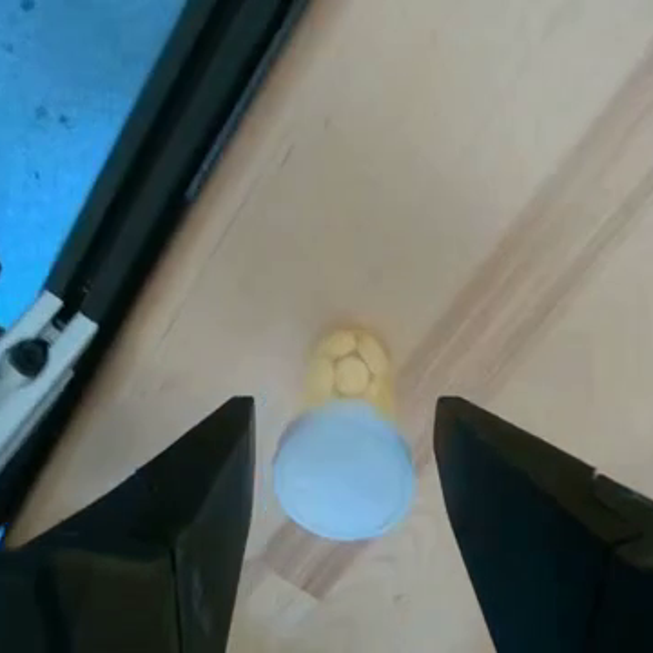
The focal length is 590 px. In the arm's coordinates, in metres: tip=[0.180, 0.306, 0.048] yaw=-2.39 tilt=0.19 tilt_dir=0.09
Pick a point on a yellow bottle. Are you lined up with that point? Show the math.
Yellow bottle: at (343, 465)
Going straight down, the gripper lands at: (352, 423)
Gap right in the image ≈ -0.002 m
Gap up in the image ≈ -0.008 m
Image right, in the arm's axes = (cos(yaw), sin(yaw)) = (cos(-2.39), sin(-2.39)) = (-0.731, -0.683)
Image up, in the arm's axes = (-sin(yaw), cos(yaw)) = (0.683, -0.731)
Move = gap right × image right + gap up × image up = -0.002 × (-0.731, -0.683) + (-0.008) × (0.683, -0.731) = (-0.004, 0.007) m
New position = tip + move = (0.180, 0.306) + (-0.004, 0.007) = (0.176, 0.313) m
Distance to move = √((-0.004)² + 0.007²) = 0.008 m
Lined up (within 0.02 m)? 0.008 < 0.02, so yes
